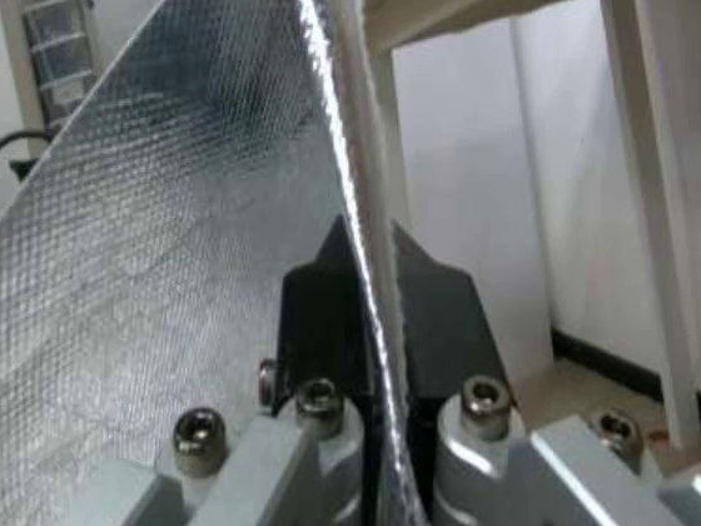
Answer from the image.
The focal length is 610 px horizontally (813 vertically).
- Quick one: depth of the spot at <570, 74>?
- 4.5 ft
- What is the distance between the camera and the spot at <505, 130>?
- 5.0 ft
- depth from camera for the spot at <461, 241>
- 5.0 ft
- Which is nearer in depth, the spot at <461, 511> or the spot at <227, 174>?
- the spot at <461, 511>
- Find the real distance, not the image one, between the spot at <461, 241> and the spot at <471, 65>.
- 1.1 ft
